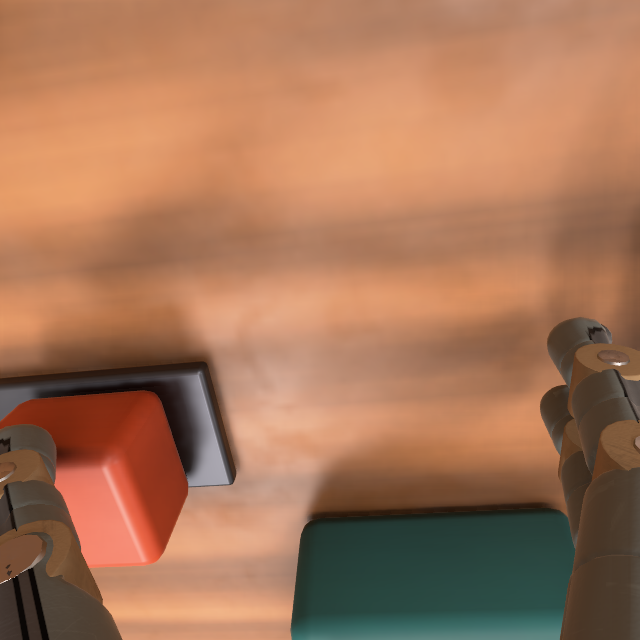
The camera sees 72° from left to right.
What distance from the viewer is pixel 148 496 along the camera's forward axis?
0.125 m

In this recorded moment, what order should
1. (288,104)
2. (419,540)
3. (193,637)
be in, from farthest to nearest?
1. (193,637)
2. (419,540)
3. (288,104)

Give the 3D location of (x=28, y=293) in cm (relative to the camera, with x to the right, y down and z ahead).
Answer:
(-9.2, -0.8, 13.8)

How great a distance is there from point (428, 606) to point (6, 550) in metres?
0.115

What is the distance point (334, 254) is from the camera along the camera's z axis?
128 millimetres

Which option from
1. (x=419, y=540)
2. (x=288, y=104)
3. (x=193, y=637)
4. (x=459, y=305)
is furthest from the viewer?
(x=193, y=637)

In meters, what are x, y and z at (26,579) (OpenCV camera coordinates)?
(-0.044, 0.039, 0.066)

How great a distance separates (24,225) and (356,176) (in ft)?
0.320

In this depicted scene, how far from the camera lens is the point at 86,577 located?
0.075m

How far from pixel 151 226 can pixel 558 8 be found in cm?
11.5

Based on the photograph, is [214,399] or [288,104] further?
[214,399]

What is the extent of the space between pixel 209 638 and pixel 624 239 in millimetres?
240

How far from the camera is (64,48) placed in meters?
0.109

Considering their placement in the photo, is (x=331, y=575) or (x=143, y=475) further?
(x=331, y=575)

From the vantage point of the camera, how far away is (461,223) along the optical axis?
4.81 inches

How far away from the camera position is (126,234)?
129 mm

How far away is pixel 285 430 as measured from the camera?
0.156 metres

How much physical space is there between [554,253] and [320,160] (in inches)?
2.78

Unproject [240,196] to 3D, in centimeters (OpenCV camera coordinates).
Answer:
(-2.2, -3.4, 12.2)

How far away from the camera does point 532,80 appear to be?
0.350 feet

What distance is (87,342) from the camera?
14.5 cm

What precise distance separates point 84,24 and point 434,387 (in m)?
0.139

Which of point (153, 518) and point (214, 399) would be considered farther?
point (214, 399)
